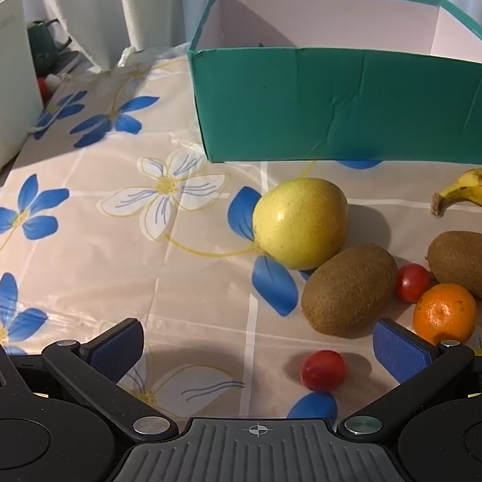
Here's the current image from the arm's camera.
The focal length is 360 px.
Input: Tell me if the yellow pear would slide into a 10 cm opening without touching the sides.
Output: yes
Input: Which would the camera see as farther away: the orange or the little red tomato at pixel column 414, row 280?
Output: the little red tomato
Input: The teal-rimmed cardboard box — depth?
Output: 23.8 cm
